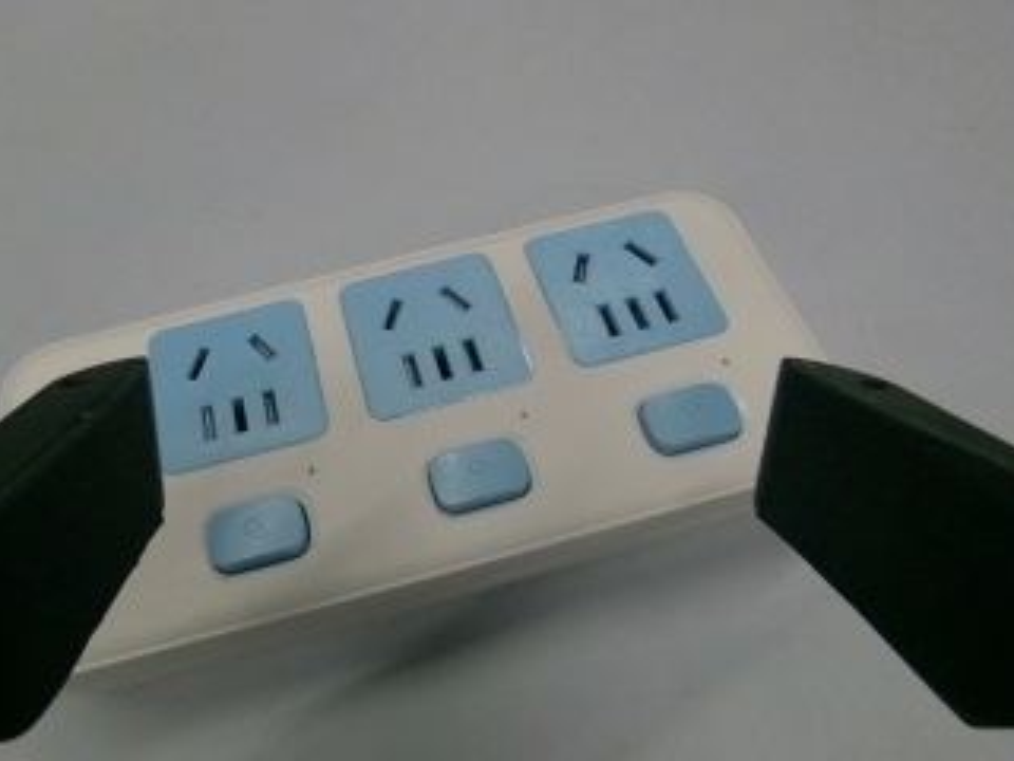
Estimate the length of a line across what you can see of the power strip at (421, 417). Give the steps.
Actual size ≈ 7.1 cm
Edges: (380, 264), (468, 592)
Apparent size = √((468 − 380)² + (592 − 264)²) = 340 px
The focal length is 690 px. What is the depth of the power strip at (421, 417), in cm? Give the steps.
Distance from the camera = focal length × actual size / apparent size = 690 × 7.1 / 340 = 14.4 cm
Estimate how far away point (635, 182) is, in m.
0.197
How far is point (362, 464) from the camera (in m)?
0.131
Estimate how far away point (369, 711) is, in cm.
13.7
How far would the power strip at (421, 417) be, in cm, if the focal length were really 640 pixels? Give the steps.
Distance from the camera = focal length × actual size / apparent size = 640 × 7.1 / 340 = 13.4 cm
